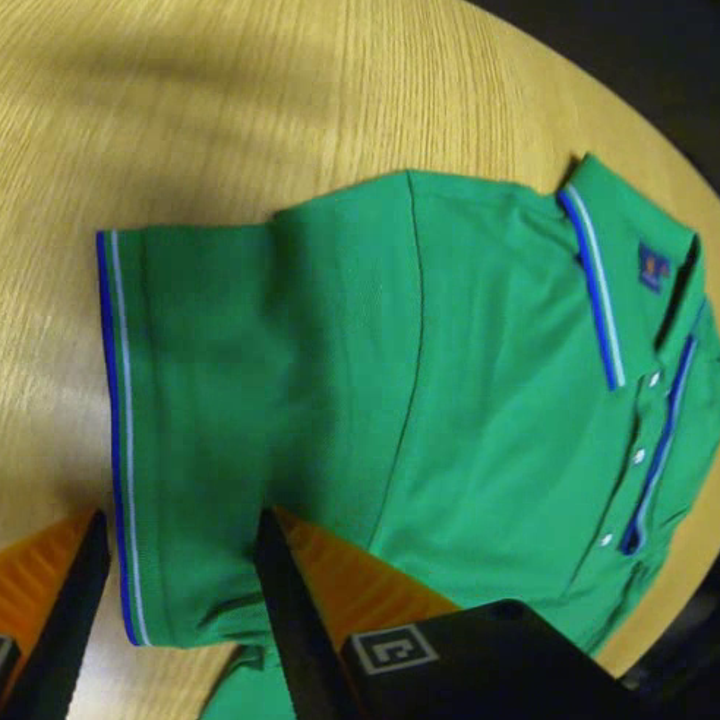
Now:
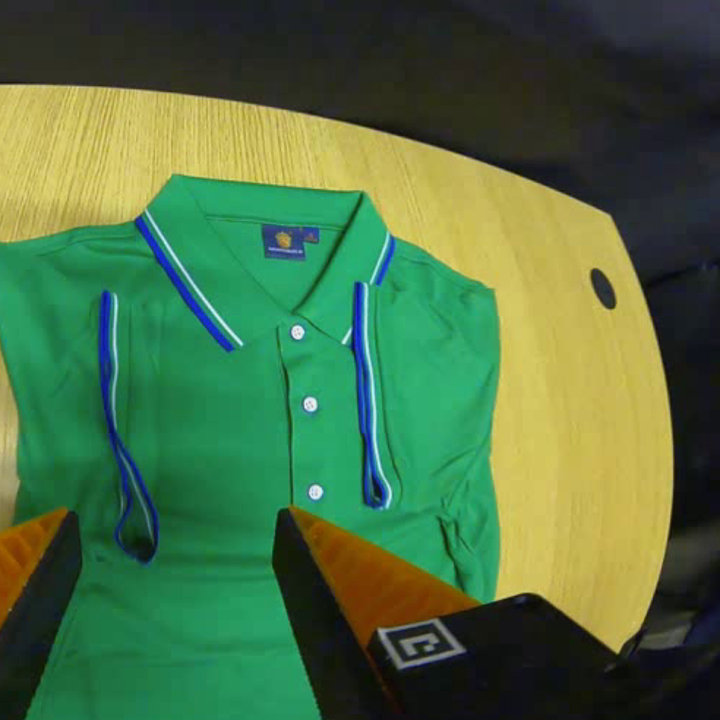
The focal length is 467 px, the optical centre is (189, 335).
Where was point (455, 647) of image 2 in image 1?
on the gripper
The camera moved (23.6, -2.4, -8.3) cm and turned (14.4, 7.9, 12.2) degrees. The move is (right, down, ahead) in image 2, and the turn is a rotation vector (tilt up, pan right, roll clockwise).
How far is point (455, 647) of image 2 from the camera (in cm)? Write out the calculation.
Match in image 1: it moves with the camera, so can't triangulate
Depth ≈ 5.7 cm
